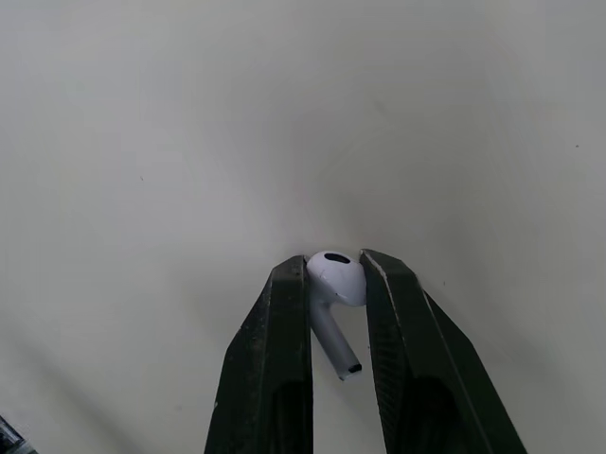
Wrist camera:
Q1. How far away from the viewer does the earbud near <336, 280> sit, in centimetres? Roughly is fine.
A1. Somewhere near 9 centimetres.

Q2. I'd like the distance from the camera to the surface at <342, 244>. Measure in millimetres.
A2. That's 104 millimetres.

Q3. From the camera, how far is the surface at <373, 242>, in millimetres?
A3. The depth is 103 millimetres.

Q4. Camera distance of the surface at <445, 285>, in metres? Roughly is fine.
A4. The depth is 0.10 metres.

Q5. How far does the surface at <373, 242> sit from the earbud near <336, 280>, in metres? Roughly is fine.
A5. That's roughly 0.02 metres.

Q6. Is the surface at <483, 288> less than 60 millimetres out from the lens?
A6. No.

